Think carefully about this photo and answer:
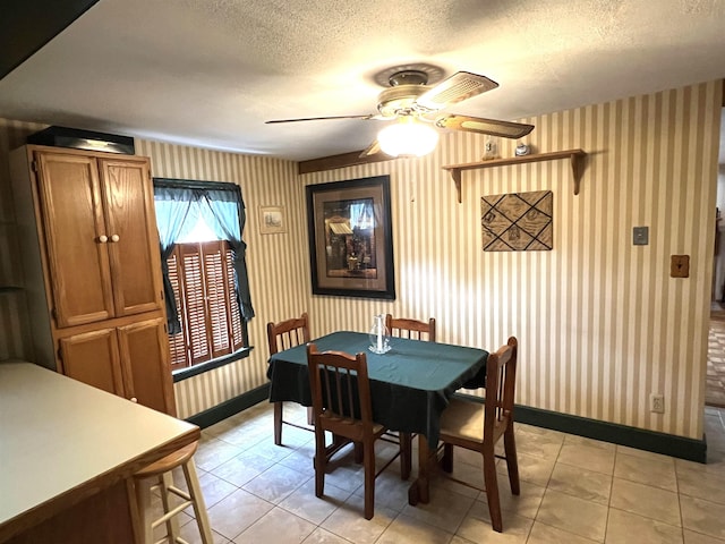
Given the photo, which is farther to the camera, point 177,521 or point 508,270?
point 508,270

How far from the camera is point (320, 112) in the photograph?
2.54m

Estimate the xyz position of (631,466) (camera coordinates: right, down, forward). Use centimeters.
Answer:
(171, 123, 263)

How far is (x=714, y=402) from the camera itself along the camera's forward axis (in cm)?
345

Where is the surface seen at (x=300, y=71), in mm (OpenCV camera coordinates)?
(-281, -911, 1889)

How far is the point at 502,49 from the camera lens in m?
1.75

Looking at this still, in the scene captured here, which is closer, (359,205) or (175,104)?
(175,104)

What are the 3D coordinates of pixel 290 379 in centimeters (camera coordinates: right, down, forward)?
(-46, 68, 265)

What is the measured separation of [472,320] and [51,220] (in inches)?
116

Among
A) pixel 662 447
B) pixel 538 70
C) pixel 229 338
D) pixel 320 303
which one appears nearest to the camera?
pixel 538 70

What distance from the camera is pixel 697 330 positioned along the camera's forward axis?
257cm

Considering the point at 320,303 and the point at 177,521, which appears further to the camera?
the point at 320,303

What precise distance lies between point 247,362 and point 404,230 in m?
1.88

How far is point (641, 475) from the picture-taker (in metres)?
2.54

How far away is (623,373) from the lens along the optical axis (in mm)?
2838

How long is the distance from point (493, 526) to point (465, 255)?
1926mm

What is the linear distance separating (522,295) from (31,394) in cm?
305

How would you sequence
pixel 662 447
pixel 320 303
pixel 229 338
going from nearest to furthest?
1. pixel 662 447
2. pixel 229 338
3. pixel 320 303

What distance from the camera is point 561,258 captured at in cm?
298

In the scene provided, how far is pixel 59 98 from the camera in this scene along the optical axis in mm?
2090

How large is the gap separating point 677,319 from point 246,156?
3.54m

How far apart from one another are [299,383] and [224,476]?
2.76 feet

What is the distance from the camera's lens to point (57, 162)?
2283 millimetres
